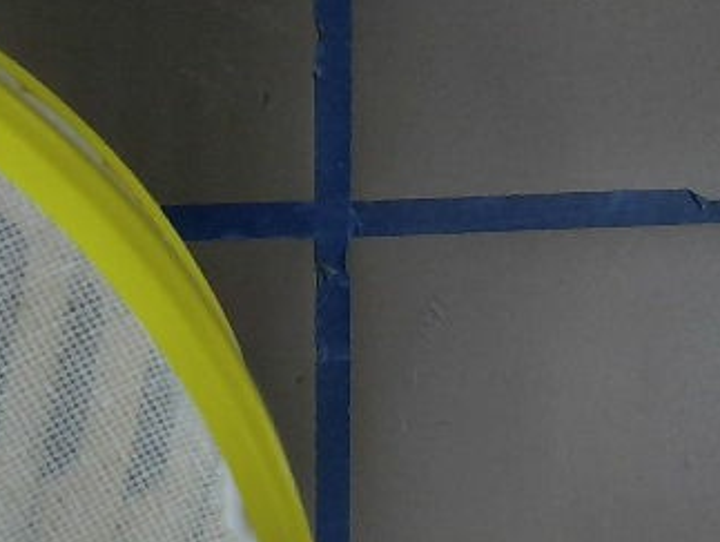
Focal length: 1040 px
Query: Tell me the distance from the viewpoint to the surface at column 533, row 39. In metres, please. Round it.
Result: 0.28 m.
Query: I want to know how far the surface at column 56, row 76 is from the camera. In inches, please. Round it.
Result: Looks like 10 in.
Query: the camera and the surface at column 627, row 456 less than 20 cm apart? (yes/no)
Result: No
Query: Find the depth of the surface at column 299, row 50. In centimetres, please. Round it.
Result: It's roughly 28 cm from the lens.
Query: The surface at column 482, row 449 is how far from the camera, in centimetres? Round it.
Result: Somewhere near 30 cm.
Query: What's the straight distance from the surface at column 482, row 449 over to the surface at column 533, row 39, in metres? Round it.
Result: About 0.11 m apart.
